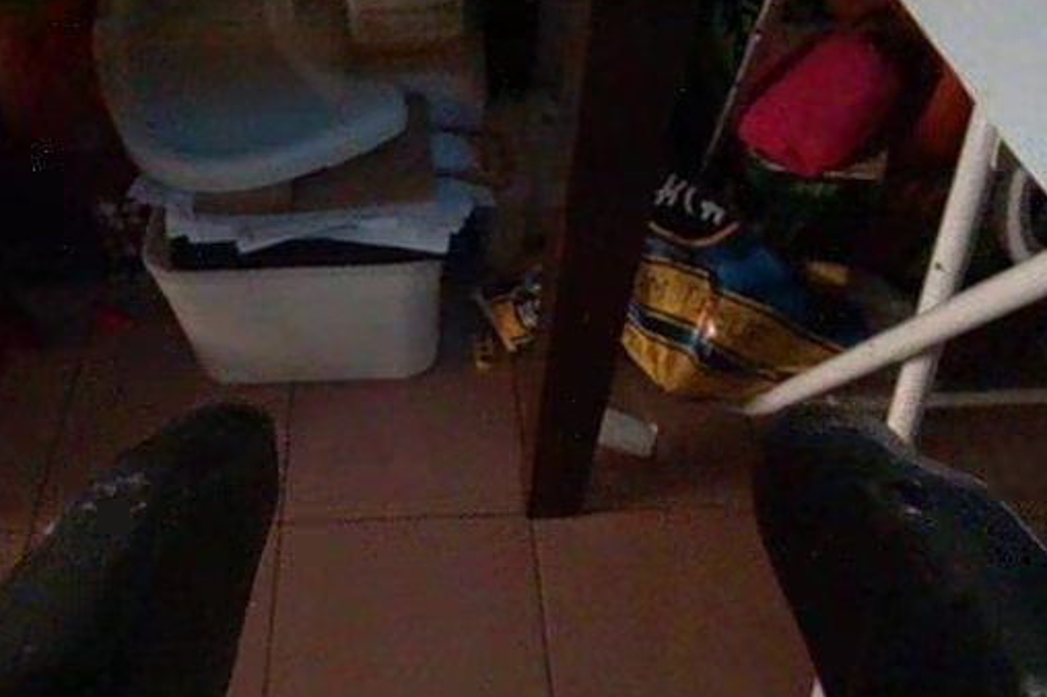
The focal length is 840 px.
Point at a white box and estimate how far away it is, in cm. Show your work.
Pixel: (339, 320)
Edge pixels: (163, 291), (435, 339)
Size in the image = √((435 - 163)² + (339 - 291)²) = 276 px
Physical size ≈ 28.7 cm
Distance from the camera = focal length · physical size / size in the image = 840 · 28.7 / 276 = 87.3 cm
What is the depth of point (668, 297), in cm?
87.1
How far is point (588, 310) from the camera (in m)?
0.646
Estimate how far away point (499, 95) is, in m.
1.038
